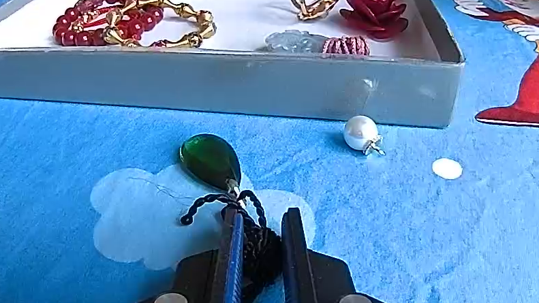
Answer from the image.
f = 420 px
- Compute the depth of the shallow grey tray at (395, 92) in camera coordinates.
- Around 16.8 cm
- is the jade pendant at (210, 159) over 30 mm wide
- No
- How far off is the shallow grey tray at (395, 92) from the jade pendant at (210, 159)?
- Around 8.0 cm
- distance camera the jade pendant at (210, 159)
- Around 15.6 cm
